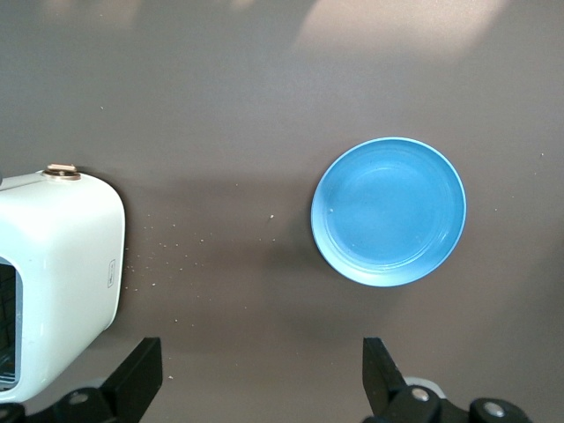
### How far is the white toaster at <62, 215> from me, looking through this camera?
Roughly 33.4cm.

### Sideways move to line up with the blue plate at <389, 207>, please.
Right by 14.8cm.

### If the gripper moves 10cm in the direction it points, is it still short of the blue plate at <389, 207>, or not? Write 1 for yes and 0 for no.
1

